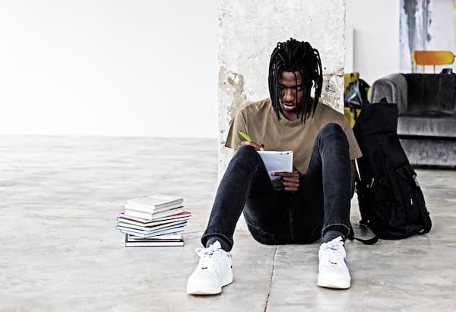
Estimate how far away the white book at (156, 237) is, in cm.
312.3
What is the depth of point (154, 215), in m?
3.078
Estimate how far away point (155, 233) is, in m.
3.105
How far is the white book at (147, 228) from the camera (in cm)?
310.2
